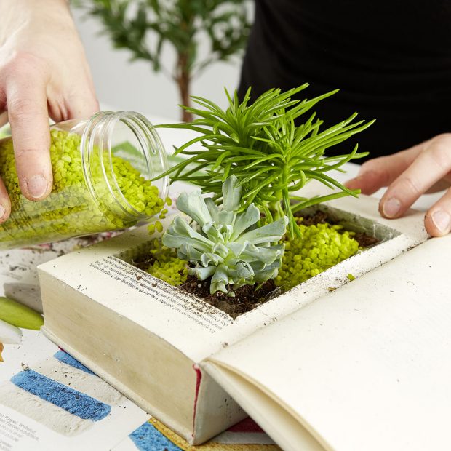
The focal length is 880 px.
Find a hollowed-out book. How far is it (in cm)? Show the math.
Pixel: (274, 345)
Edge pixels: (44, 327), (449, 353)
Span in pixels = √((449 − 44)² + (353 − 327)²) = 406 px
Physical span ≈ 26.3 cm
Depth = focal length × physical span ÷ span in pixels = 880 × 26.3 ÷ 406 = 57.0 cm
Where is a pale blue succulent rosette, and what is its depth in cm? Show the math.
Pixel: (225, 240)
Edge pixels: (176, 217), (279, 266)
Span in pixels = √((279 − 176)² + (266 − 217)²) = 114 px
Physical span ≈ 7.9 cm
Depth = focal length × physical span ÷ span in pixels = 880 × 7.9 ÷ 114 = 61.0 cm
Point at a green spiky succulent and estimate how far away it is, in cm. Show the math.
Pixel: (265, 150)
Edge pixels: (158, 126), (364, 155)
Span in pixels = √((364 − 158)² + (155 − 126)²) = 208 px
Physical span ≈ 15.1 cm
Depth = focal length × physical span ÷ span in pixels = 880 × 15.1 ÷ 208 = 63.9 cm
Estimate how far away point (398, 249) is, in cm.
69.3
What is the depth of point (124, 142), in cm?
69.5
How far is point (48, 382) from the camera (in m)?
0.619
